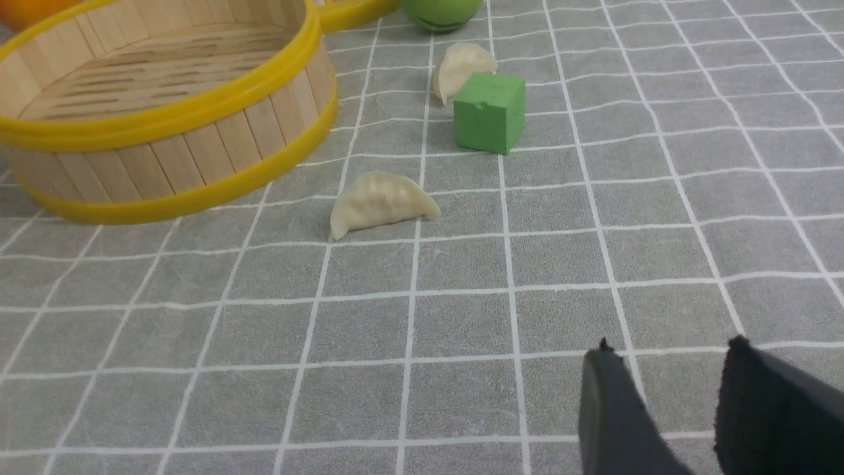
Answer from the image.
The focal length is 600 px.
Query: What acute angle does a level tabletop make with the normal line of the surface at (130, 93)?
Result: ~89 degrees
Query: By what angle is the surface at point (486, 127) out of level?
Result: ~89 degrees
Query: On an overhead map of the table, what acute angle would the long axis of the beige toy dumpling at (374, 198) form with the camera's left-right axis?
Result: ~9 degrees
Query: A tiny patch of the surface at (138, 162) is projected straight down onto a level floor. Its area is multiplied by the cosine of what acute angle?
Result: ~87 degrees
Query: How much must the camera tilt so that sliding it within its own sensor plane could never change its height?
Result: ~48 degrees
